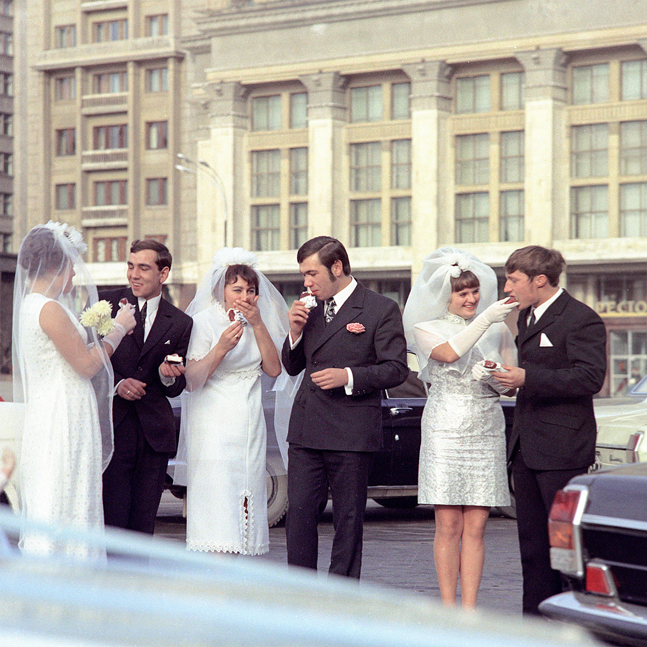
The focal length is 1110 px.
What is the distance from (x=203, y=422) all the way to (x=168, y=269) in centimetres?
89

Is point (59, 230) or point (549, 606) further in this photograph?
point (59, 230)

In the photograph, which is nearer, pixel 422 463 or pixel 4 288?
pixel 422 463

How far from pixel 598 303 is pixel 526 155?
7.39 meters

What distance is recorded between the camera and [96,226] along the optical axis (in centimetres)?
6606

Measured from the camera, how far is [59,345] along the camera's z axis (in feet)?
17.9

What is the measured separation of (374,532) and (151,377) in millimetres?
4720

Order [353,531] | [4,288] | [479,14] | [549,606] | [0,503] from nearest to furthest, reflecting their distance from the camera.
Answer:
[549,606] < [353,531] < [0,503] < [479,14] < [4,288]

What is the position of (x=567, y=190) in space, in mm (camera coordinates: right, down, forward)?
(11031, -6016, 50125)

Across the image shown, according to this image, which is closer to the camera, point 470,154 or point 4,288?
point 470,154

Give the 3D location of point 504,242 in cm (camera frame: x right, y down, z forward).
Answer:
(840, -377, 5138)

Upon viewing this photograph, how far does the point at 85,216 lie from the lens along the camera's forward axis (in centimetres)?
6656

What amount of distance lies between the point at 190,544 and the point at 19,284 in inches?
67.0

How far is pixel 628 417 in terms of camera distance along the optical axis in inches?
388

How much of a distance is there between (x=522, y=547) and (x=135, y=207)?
61037 mm

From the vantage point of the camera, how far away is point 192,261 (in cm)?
6203

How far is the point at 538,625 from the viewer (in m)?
1.67

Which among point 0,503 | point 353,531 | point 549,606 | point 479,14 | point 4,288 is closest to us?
point 549,606

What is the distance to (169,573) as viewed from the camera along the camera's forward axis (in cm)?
197

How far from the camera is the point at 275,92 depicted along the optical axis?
2227 inches

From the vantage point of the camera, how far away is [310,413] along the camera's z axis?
5.64 metres

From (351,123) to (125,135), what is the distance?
1703 cm

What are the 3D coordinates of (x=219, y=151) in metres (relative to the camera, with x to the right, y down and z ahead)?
(-5.33, -8.87, 57.03)
